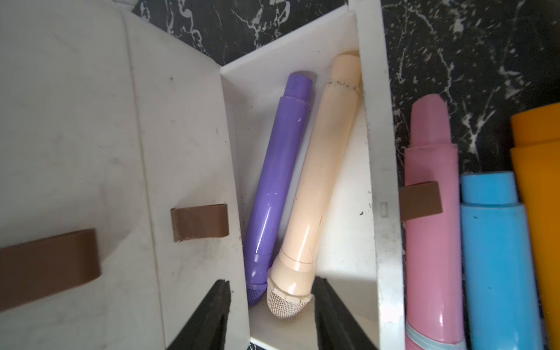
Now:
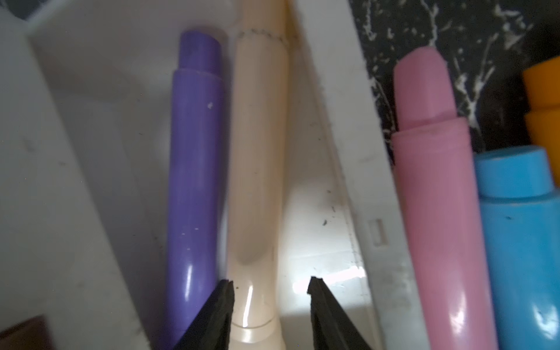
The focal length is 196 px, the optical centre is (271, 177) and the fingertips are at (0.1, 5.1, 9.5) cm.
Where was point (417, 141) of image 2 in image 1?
[418, 155]
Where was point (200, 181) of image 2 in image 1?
[282, 165]
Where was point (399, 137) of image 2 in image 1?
[408, 152]
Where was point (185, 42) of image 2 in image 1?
[291, 80]
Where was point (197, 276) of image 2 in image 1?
[269, 222]
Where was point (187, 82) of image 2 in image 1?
[288, 104]
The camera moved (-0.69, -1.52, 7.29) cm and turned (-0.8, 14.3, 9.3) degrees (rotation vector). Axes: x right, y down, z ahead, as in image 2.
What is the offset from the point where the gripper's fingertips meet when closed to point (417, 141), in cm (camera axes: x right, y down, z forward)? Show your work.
Match in image 1: (418, 155)
Lens distortion: small
With the camera's turn undone = (418, 155) rotated by (0.8, -14.3, -9.3) degrees = (348, 138)
Shift in x = 348 − 417 = -69 px
Pixels from centre = 348 − 271 = 77 px
Depth = (focal length × move right − pixels from centre × move ahead) / shift = (196 × (-0.69) − 77 × 7.29) / (-69) = (-135.24 − 561.33) / (-69) = -696.57 / (-69) = 10.1 cm
Right of the camera ≈ 7.5 cm
Down from the camera ≈ -1.7 cm
From the fingertips = (right, down, depth) − fingertips = (7.5, -1.7, 10.1) − (0.1, 5.1, 9.5) = (7.4, -6.8, 0.6) cm
Would the fingertips close on that exact spot? no
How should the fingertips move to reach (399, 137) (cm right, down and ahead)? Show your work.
Match in image 1: (408, 152)
Lens distortion: small
With the camera's turn undone = (408, 152) rotated by (0.8, -14.3, -9.3) degrees = (340, 137)
Shift in x = 340 − 399 = -59 px
Pixels from centre = 340 − 271 = 69 px
Depth = (focal length × move right − pixels from centre × move ahead) / shift = (196 × (-0.69) − 69 × 7.29) / (-59) = (-135.24 − 503.01) / (-59) = -638.25 / (-59) = 10.8 cm
Right of the camera = (x − centre x) × depth / focal length = (399 − 271) × 10.8 / 196 = 7.1 cm
Down from the camera = (y − centre y) × depth / focal length = (137 − 177) × 10.8 / 196 = -2.2 cm
From the fingertips = (right, down, depth) − fingertips = (7.1, -2.2, 10.8) − (0.1, 5.1, 9.5) = (7.0, -7.3, 1.3) cm
Would the fingertips close on that exact spot? no
